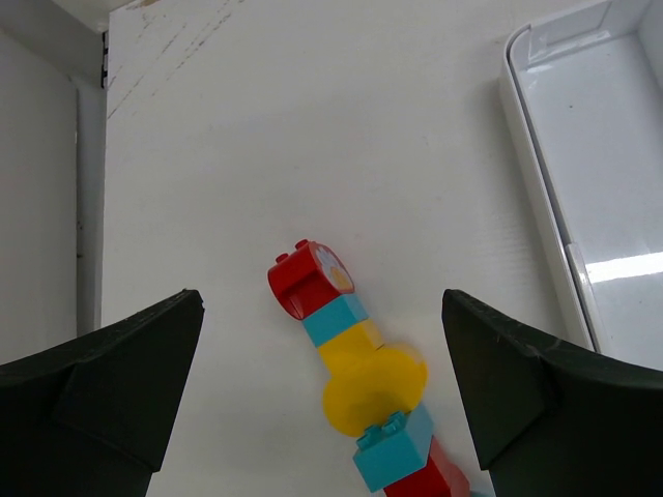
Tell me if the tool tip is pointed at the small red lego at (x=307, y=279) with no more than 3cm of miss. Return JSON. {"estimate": false}
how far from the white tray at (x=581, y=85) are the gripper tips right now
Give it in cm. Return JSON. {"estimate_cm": 22.5}
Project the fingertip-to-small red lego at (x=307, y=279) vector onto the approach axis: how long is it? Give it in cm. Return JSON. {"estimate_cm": 5.6}
